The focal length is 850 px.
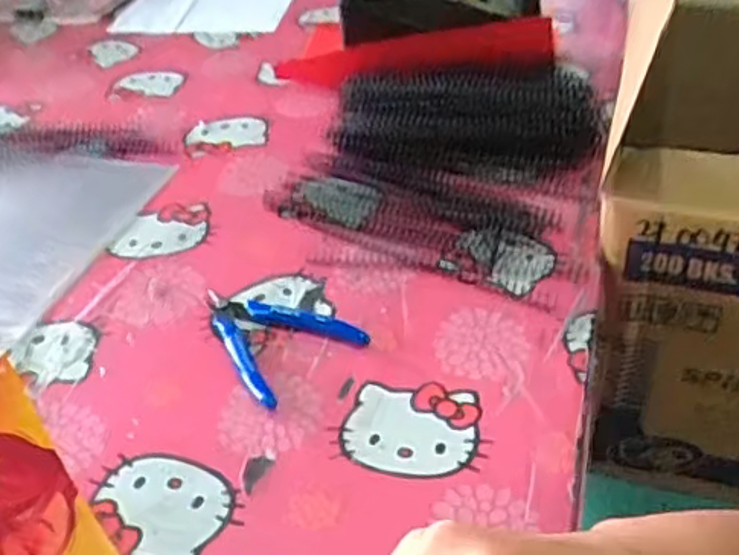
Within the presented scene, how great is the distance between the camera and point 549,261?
2.044 ft

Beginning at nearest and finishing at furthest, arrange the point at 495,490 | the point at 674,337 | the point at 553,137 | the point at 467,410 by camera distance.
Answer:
the point at 495,490
the point at 467,410
the point at 674,337
the point at 553,137

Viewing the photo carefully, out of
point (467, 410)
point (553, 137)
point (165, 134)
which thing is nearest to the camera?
point (467, 410)

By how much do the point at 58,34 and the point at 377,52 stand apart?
0.488 meters

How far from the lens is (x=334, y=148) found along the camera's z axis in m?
0.725

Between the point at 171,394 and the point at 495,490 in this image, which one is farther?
the point at 171,394

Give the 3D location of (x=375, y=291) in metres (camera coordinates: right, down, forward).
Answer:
(0.004, 0.010, 0.610)

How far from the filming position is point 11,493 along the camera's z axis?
364 mm

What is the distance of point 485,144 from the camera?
28.26 inches

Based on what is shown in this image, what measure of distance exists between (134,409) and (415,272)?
0.219 meters

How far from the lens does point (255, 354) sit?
564mm

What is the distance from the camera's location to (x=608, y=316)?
0.648m

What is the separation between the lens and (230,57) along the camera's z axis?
0.957 metres

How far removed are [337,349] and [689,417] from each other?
0.314 m

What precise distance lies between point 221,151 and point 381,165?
0.161 m

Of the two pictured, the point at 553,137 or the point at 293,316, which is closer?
the point at 293,316

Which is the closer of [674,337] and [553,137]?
[674,337]

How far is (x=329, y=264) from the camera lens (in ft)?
2.086

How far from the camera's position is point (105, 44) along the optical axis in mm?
1038

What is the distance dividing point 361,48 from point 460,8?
104mm

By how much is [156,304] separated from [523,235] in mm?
275

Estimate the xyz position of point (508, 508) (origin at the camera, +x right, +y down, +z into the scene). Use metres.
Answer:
(0.074, 0.122, 0.453)

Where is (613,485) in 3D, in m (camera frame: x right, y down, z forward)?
(0.218, 0.186, 0.766)
